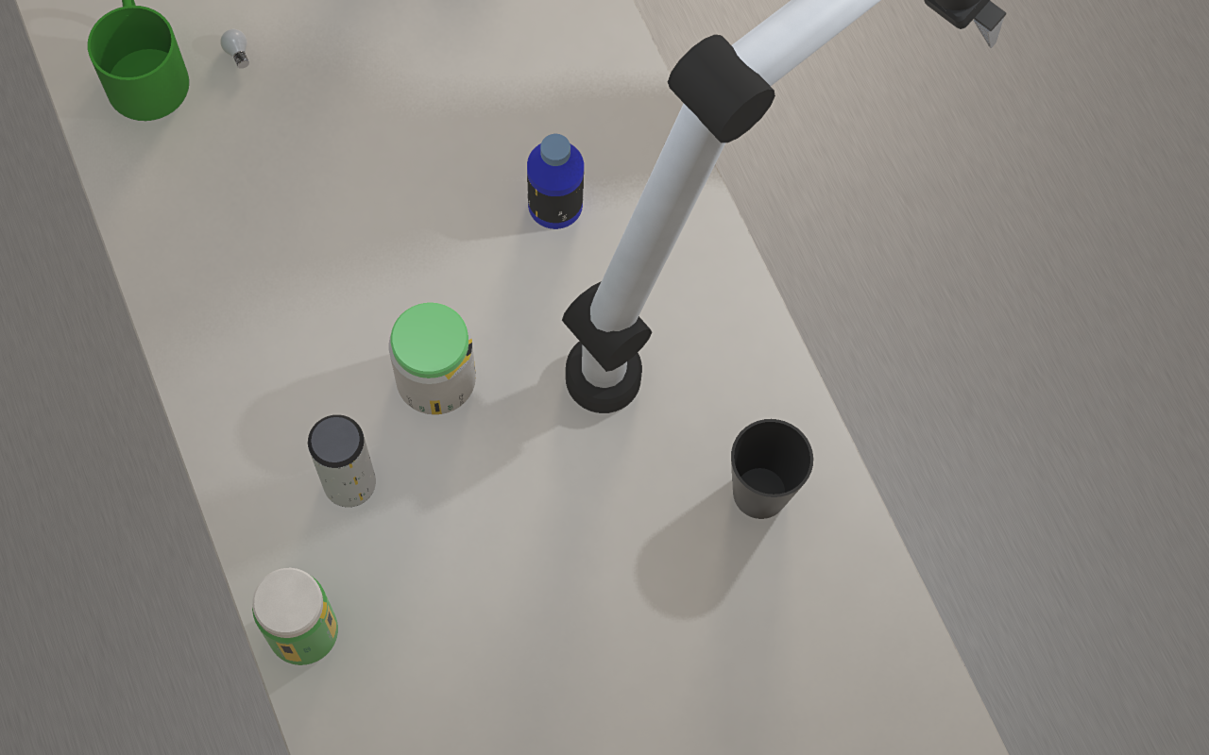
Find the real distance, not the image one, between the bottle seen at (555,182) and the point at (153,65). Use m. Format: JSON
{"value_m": 0.49}

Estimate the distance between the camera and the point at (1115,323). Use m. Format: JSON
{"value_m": 2.96}

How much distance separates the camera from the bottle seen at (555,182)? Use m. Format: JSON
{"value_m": 1.90}

